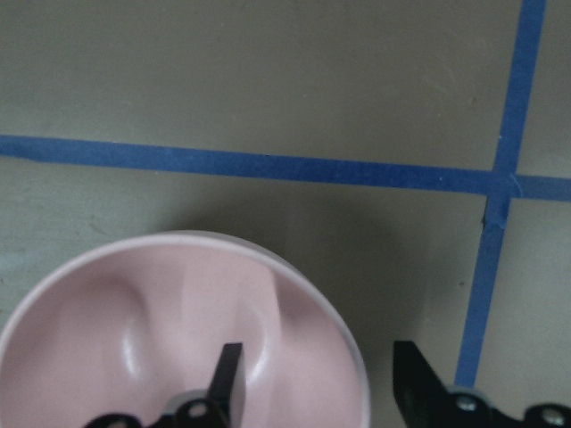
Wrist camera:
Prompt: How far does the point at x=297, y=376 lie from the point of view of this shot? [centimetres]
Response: 17.1 cm

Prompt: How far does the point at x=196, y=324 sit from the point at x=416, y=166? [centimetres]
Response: 11.5 cm

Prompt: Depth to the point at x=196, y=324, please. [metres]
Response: 0.180 m

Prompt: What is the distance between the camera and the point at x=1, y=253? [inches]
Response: 6.9 in

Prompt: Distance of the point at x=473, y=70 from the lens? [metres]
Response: 0.166 m

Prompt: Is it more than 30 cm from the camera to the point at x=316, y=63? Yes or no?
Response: no

